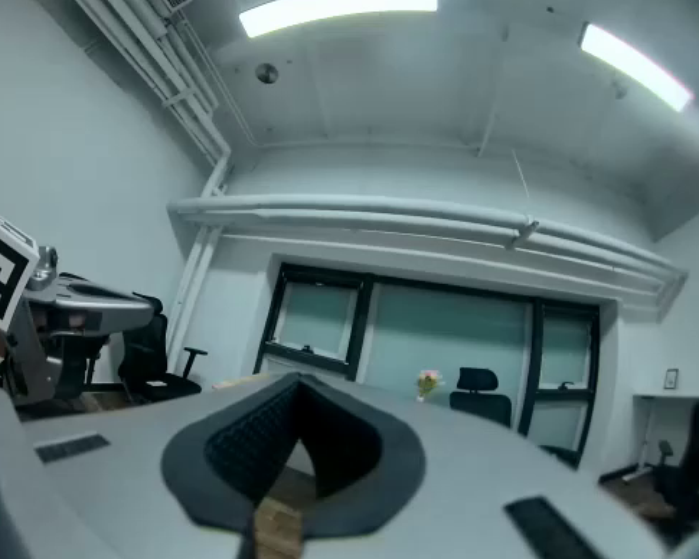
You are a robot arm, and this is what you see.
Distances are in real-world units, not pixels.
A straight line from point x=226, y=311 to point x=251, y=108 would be 2.18 m long.
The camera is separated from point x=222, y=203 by 1.52 m.
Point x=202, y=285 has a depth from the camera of 1.93 m.
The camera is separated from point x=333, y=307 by 2.10 m.
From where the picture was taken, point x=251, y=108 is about 1.80 m away.
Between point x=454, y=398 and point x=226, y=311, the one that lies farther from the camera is point x=226, y=311.
